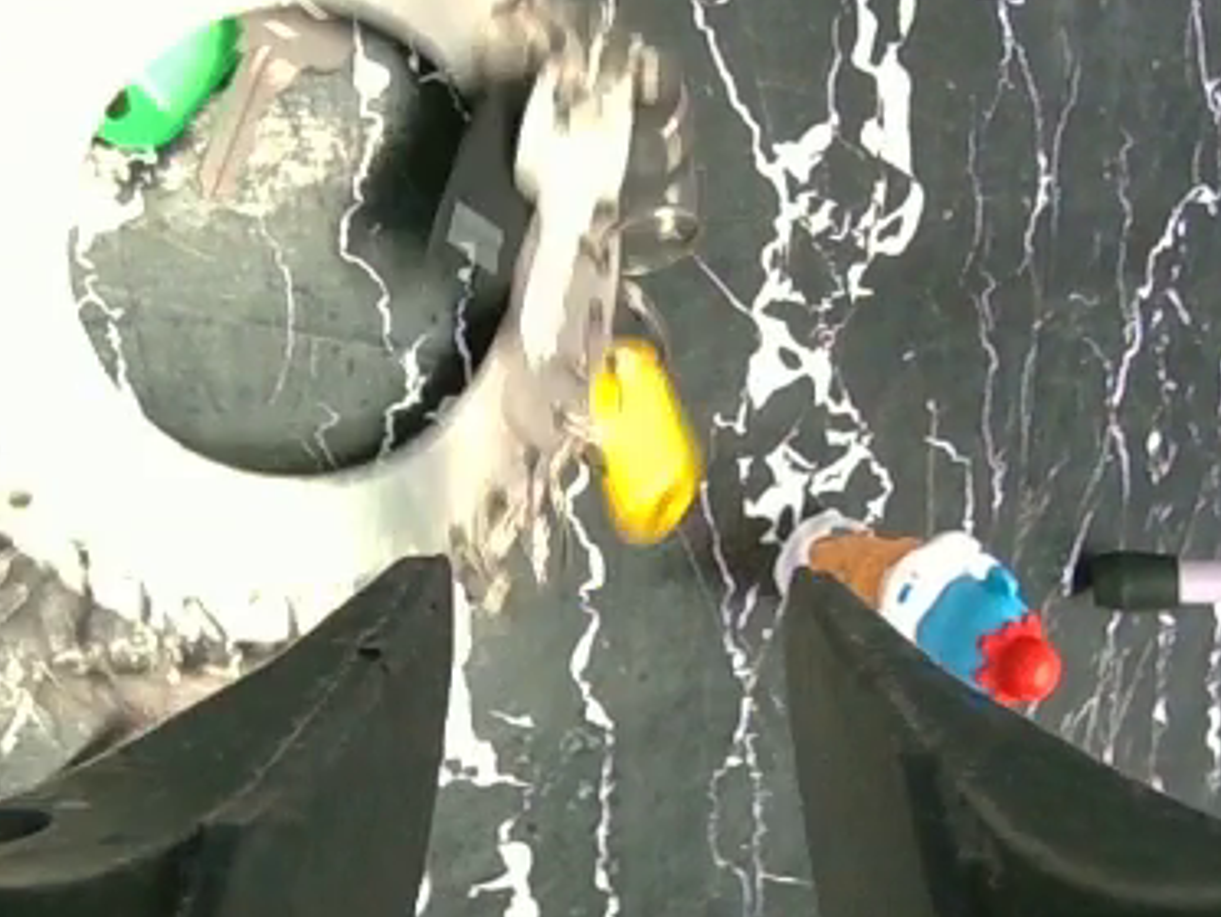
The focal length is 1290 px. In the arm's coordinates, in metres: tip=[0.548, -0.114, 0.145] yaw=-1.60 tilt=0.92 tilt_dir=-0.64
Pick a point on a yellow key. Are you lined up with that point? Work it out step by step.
Yellow key: pixel (636, 411)
Where the gripper would land if lowered straight down: (249, 448)
Offset right in the image ≈ 0.086 m
Offset up in the image ≈ 0.002 m
Image right, in the arm's axes = (cos(yaw), sin(yaw)) = (cos(-1.60), sin(-1.60)) = (-0.029, -1.000)
Image up, in the arm's axes = (-sin(yaw), cos(yaw)) = (1.000, -0.029)
Move = offset right × image right + offset up × image up = 0.086 × (-0.029, -1.000) + 0.002 × (1.000, -0.029) = (0.000, -0.086) m
Goal = tip + move = (0.548, -0.114) + (0.000, -0.086) = (0.548, -0.200) m
Distance to move = √(0.000² + (-0.086)²) = 0.086 m
Lined up (within 0.02 m)? 0.086 ≥ 0.02, so no
